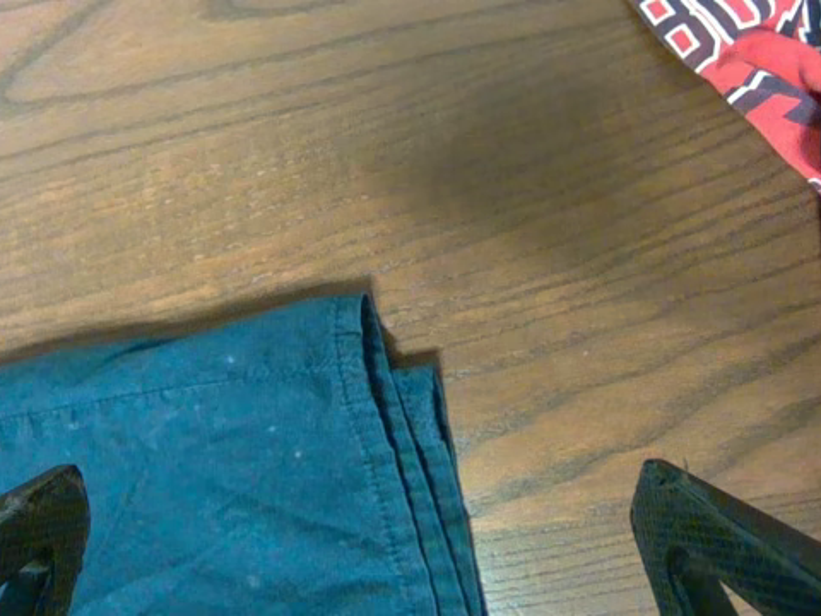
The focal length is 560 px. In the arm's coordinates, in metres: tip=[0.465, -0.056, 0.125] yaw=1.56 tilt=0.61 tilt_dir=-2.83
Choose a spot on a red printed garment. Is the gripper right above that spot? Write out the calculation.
Red printed garment: at (755, 43)
Where the gripper would land: (428, 441)
Offset right in the picture ≈ 0.120 m
Offset up in the picture ≈ 0.143 m
Picture right, in the arm's axes = (cos(yaw), sin(yaw)) = (cos(1.56), sin(1.56)) = (0.011, 1.000)
Picture up, in the arm's axes = (-sin(yaw), cos(yaw)) = (-1.000, 0.011)
Move = offset right × picture right + offset up × picture up = 0.120 × (0.011, 1.000) + 0.143 × (-1.000, 0.011) = (-0.142, 0.122) m
Target = tip + move = (0.465, -0.056) + (-0.142, 0.122) = (0.323, 0.066) m
Distance to move = √((-0.142)² + 0.122²) = 0.187 m
Lined up (within 0.02 m)? 0.187 ≥ 0.02, so no
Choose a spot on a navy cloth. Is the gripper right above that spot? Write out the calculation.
Navy cloth: at (248, 435)
Where the gripper would land: (428, 441)
Offset right in the picture ≈ -0.076 m
Offset up in the picture ≈ 0.000 m
Picture right, in the arm's axes = (cos(yaw), sin(yaw)) = (cos(1.56), sin(1.56)) = (0.011, 1.000)
Picture up, in the arm's axes = (-sin(yaw), cos(yaw)) = (-1.000, 0.011)
Move = offset right × picture right + offset up × picture up = -0.076 × (0.011, 1.000) + 0.000 × (-1.000, 0.011) = (-0.001, -0.076) m
Target = tip + move = (0.465, -0.056) + (-0.001, -0.076) = (0.464, -0.132) m
Distance to move = √((-0.001)² + (-0.076)²) = 0.076 m
Lined up (within 0.02 m)? 0.076 ≥ 0.02, so no
